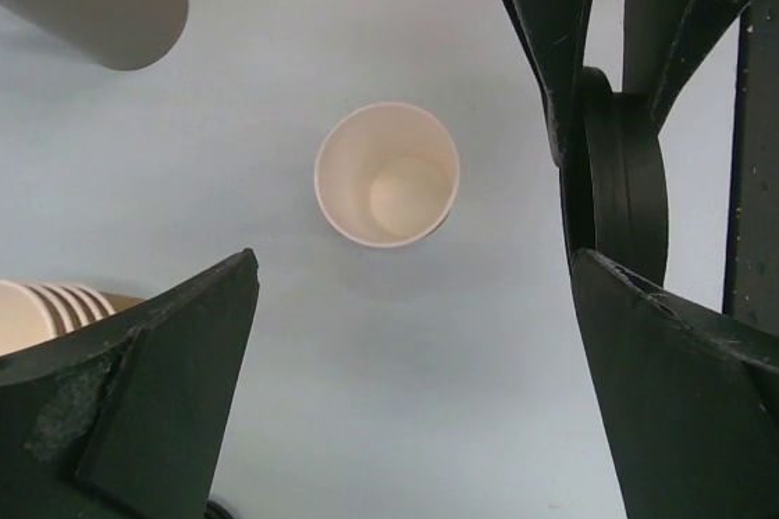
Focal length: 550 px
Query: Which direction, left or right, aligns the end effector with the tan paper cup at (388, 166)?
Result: It's left for the tan paper cup at (388, 166).
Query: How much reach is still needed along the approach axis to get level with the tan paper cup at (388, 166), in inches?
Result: Still 7.9 inches.
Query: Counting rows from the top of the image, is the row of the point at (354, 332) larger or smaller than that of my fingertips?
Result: The row number is larger for the point at (354, 332).
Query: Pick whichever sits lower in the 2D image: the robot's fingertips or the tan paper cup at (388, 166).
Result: The robot's fingertips are lower in the 2D image.
